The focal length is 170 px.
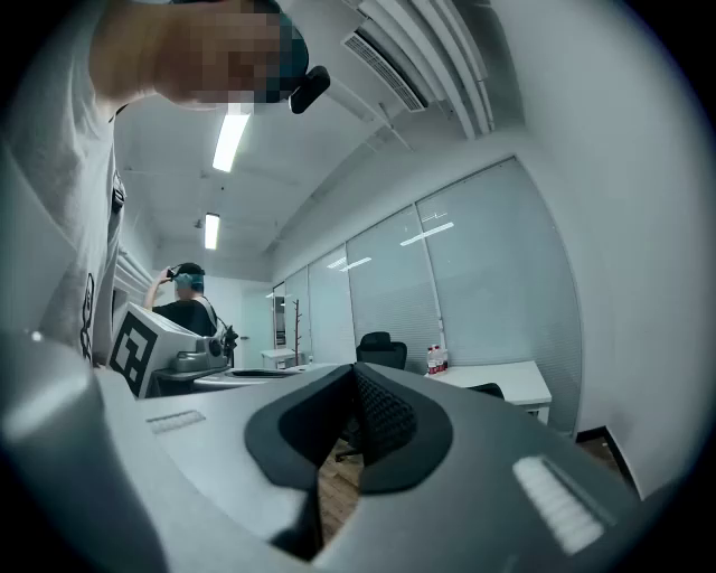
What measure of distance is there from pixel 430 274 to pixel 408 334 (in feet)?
1.846

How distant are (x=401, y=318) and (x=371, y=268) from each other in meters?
0.642

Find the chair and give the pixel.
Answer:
[482, 391]

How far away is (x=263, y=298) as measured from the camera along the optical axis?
3.888m

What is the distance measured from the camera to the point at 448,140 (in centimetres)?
121.3

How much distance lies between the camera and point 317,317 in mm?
2562

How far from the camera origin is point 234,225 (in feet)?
8.902

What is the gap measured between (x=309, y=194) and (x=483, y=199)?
230.7 cm

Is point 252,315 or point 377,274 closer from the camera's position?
point 377,274

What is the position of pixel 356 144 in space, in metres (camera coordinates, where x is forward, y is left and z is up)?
(1.664, 0.019, 1.646)

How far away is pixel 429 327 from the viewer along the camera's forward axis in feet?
4.402

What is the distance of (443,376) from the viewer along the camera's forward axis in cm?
98.7

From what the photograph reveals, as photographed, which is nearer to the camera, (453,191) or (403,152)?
(453,191)

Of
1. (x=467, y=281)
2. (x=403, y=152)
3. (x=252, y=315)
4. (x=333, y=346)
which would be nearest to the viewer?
(x=467, y=281)

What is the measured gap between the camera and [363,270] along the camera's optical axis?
194.9 cm

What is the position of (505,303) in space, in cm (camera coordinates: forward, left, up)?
(94.8, -101.4, -13.3)

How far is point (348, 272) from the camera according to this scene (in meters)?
2.132

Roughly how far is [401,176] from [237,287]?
3.916m
